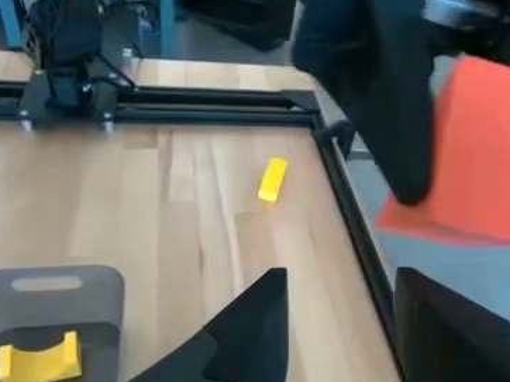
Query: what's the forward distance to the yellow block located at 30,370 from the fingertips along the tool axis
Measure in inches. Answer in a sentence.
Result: For the fingertips to be even with the yellow block located at 30,370, the arm must advance 9.2 in.
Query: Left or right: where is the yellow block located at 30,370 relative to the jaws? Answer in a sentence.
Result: To center on the yellow block located at 30,370, the arm must translate left.
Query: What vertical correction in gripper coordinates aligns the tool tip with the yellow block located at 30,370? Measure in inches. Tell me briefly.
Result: It's 8.5 in down in the gripper's frame.
